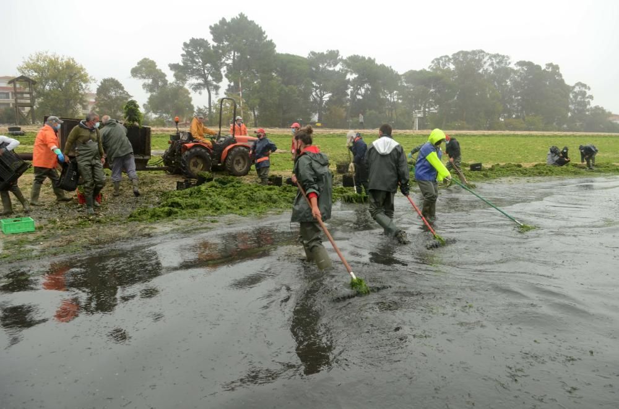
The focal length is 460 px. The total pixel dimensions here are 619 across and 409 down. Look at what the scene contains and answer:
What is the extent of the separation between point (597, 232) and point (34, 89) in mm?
50475

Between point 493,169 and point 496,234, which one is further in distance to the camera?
point 493,169

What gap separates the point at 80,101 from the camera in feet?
153

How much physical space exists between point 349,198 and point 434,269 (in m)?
5.41

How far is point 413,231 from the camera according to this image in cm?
829

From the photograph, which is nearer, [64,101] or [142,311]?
[142,311]

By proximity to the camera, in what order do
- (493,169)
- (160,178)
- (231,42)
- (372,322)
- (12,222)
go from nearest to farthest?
(372,322) < (12,222) < (160,178) < (493,169) < (231,42)

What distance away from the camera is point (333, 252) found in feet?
22.7

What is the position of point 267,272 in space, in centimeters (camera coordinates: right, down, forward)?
(-55, 89, 598)

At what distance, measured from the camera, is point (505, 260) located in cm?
641

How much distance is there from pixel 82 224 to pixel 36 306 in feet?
12.3

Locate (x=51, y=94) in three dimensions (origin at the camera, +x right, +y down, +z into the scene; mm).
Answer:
(-25408, -10889, 45000)

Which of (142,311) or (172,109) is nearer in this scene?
(142,311)

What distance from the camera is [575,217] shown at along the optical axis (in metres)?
9.50

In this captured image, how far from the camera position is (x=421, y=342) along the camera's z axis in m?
4.04

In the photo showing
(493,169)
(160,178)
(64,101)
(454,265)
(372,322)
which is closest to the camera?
(372,322)

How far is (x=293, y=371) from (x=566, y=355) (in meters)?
2.29

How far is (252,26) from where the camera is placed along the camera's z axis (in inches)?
2251

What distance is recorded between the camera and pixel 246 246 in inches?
286

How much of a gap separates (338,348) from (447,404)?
1067 millimetres

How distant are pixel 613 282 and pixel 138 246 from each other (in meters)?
6.58

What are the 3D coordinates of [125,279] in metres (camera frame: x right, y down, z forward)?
(-2.28, 0.93, 5.66)

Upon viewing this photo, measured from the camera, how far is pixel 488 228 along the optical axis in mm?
8492
